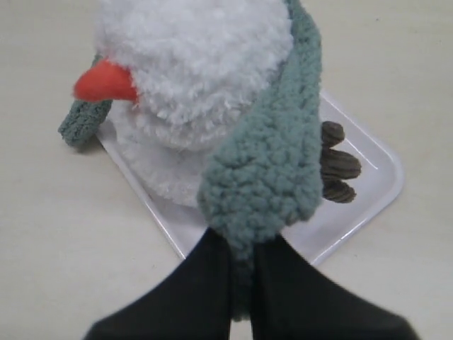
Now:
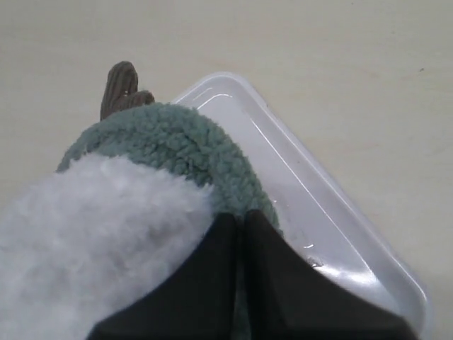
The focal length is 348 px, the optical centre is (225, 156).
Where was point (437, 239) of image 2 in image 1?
[400, 130]
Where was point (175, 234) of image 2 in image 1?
out of view
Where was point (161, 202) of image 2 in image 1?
out of view
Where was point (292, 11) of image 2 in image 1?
out of view
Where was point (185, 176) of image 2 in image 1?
out of view
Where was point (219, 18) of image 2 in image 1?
out of view
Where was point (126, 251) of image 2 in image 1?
out of view
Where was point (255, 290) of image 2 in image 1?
on the gripper
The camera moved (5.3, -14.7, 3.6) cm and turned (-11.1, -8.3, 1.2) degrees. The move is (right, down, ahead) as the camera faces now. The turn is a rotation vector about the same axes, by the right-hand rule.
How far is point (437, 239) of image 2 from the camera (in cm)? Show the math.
Same point in image 1: (400, 130)
Lens distortion: small
Without the rotation = (400, 130) rotated by (11.1, 8.3, -1.2) degrees = (476, 50)
Shift in y = 50 - 239 = -189 px
Pixels from centre = 50 - 156 = -106 px
Depth = (focal length * move down - pixels from centre * move ahead) / shift = (348 * (-14.7) - (-106) * 3.6) / (-189) = (-5115.6 - (-381.6)) / (-189) = -4734 / (-189) = 25.0 cm
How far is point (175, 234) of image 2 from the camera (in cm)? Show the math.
Same point in image 1: out of view, so can't triangulate
Depth ~ 12.0 cm
